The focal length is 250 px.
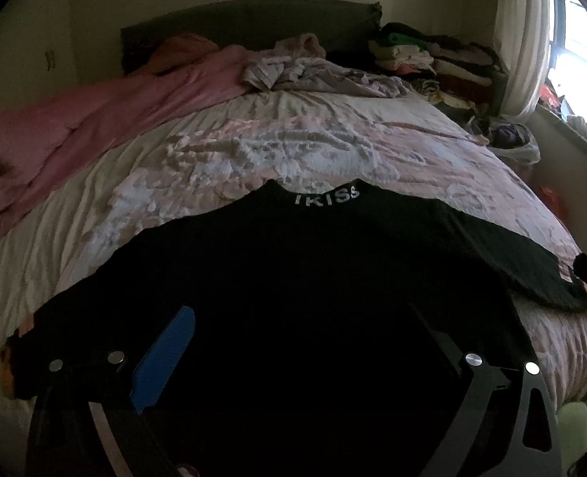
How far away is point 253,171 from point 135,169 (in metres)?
0.279

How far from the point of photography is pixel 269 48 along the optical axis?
4.504ft

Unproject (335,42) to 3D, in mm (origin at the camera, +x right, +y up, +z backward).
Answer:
(311, 1464, -1398)

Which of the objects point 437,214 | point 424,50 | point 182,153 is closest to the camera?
point 437,214

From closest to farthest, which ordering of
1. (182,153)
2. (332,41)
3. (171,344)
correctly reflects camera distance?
(171,344)
(182,153)
(332,41)

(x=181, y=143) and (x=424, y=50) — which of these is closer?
(x=181, y=143)

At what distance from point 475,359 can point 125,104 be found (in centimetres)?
93.8

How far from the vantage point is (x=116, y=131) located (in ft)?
1.857

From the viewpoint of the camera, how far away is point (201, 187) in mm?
356

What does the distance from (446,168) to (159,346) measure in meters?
0.548

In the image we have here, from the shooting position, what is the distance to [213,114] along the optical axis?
657mm

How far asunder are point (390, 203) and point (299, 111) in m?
0.461

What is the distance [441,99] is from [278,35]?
1211mm

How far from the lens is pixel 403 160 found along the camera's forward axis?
0.439 m

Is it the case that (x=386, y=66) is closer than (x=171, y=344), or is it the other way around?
(x=171, y=344)

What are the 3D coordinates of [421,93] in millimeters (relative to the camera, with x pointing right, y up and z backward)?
(816, 921, -1224)

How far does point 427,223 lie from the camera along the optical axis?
0.290 meters

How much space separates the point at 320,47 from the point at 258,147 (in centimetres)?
145.9

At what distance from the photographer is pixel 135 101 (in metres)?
0.599

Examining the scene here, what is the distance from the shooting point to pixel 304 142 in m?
0.464

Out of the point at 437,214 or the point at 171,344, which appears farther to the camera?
the point at 437,214

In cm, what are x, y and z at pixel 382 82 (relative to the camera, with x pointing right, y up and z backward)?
(36.5, 64.3, -82.4)

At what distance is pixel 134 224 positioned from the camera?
0.978ft
